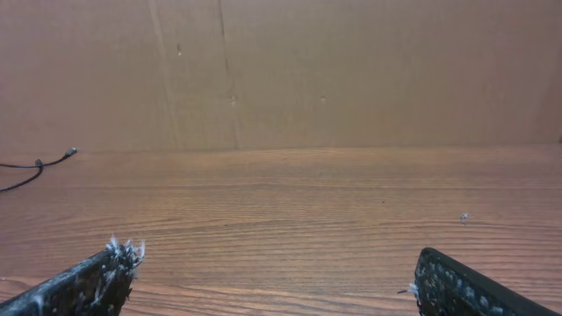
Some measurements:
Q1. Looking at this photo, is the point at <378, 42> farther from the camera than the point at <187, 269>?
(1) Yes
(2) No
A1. 1

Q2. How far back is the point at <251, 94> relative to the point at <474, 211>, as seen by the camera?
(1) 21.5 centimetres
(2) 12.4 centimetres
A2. 1

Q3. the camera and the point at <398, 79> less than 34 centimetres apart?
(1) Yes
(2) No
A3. 2

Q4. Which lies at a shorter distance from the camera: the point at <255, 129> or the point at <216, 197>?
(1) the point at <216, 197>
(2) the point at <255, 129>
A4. 1

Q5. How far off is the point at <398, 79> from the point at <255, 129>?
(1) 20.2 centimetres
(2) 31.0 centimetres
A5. 2

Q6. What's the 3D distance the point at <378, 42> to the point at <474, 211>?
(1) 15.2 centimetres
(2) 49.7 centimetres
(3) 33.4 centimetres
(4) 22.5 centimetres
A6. 3

